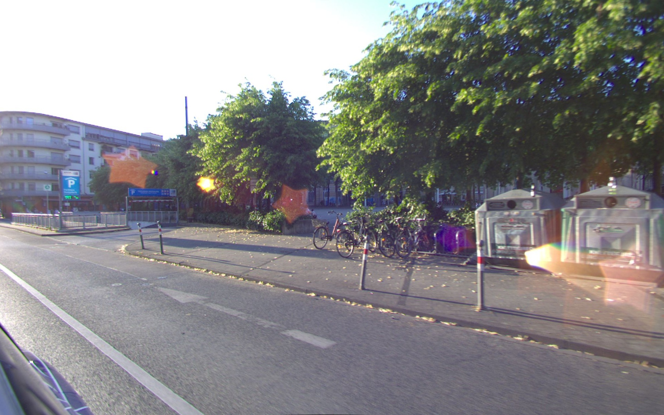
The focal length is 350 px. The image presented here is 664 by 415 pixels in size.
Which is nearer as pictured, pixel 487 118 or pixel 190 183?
pixel 487 118

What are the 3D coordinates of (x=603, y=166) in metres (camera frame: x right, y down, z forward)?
(6.77, -0.95, 8.46)

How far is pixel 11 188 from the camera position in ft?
200

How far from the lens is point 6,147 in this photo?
60342mm

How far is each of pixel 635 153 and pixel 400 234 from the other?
19.1ft

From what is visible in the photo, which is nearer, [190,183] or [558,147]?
[558,147]

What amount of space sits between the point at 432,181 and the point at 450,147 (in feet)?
3.38

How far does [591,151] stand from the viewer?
24.6 ft

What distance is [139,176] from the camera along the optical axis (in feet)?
133

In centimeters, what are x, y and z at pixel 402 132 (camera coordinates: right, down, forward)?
(209, -200, 955)

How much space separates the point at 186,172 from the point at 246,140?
11170mm

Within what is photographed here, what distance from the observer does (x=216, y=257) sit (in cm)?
1004

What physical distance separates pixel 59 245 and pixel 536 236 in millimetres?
19128

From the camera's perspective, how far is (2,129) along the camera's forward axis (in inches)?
2330

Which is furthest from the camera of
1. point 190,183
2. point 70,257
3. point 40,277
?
point 190,183

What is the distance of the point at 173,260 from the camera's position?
32.8ft

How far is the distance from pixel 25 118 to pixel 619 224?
81398 mm

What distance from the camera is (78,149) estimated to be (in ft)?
226

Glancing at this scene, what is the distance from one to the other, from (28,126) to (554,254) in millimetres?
78960

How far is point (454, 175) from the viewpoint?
9.08 meters

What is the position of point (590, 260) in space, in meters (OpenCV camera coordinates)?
(4.61, 0.92, 6.04)

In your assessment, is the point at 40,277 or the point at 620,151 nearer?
the point at 620,151

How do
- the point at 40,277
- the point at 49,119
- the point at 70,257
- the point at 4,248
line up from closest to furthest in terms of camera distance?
1. the point at 40,277
2. the point at 70,257
3. the point at 4,248
4. the point at 49,119
